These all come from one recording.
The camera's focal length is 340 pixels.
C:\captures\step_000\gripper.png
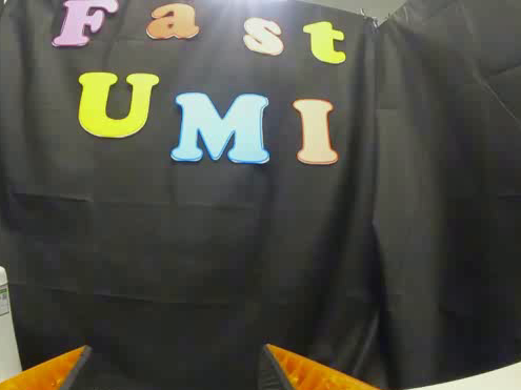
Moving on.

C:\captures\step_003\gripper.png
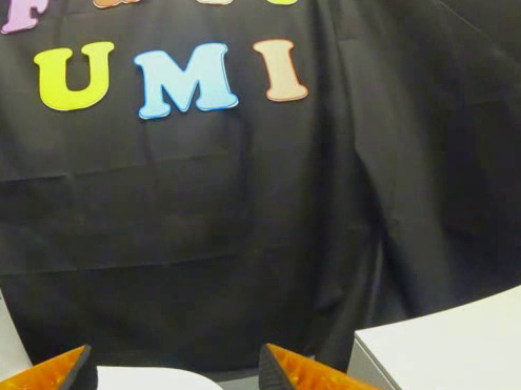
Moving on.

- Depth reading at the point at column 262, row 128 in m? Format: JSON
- {"estimate_m": 1.242}
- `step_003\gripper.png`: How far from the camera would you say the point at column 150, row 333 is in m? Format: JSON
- {"estimate_m": 1.158}
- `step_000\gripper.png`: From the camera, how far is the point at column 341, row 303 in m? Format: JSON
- {"estimate_m": 1.234}
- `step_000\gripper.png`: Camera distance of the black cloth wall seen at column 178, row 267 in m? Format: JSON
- {"estimate_m": 1.191}
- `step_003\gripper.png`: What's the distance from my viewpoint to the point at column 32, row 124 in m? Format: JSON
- {"estimate_m": 1.060}
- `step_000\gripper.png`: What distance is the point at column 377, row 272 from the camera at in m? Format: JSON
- {"estimate_m": 1.193}
